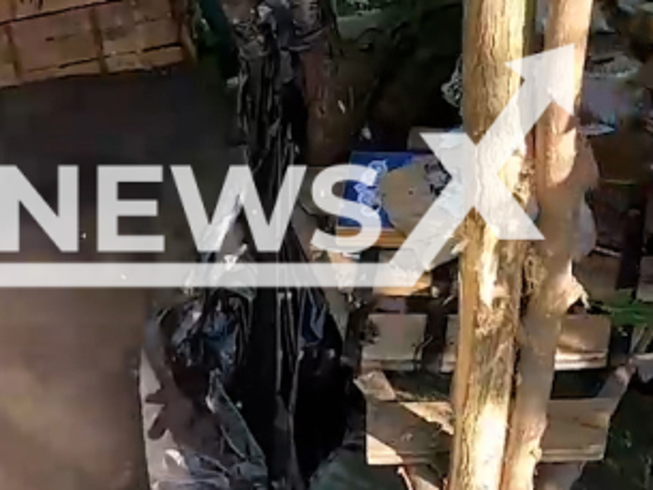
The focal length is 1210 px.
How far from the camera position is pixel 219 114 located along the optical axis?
451cm

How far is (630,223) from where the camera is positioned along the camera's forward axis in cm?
263

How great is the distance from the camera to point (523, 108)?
199 centimetres

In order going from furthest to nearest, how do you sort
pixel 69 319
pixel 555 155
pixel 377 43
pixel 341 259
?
pixel 69 319, pixel 377 43, pixel 341 259, pixel 555 155

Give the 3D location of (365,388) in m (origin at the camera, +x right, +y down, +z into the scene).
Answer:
(0.08, 0.31, 2.64)

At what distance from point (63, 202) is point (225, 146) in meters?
0.68

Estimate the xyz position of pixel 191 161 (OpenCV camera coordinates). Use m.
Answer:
(-0.51, -0.31, 4.52)

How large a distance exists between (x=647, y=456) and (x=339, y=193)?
1.30 m

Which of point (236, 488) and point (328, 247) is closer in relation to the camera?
point (328, 247)

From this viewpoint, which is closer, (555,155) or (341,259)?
(555,155)

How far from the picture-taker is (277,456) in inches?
136

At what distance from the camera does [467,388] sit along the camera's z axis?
2336mm

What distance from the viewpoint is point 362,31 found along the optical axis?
3.31 m

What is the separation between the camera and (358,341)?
8.64ft

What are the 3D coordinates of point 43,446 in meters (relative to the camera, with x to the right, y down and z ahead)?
(-0.90, 0.64, 3.86)

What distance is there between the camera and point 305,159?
307cm

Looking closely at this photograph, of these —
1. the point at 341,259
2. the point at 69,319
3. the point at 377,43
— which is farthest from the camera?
the point at 69,319

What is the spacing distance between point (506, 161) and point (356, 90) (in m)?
0.97

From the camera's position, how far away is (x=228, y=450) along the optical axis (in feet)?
11.5

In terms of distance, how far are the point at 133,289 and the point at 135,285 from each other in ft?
0.06

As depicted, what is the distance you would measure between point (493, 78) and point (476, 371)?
0.62 meters

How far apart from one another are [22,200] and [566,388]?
2470 mm

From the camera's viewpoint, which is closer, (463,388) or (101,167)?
(463,388)
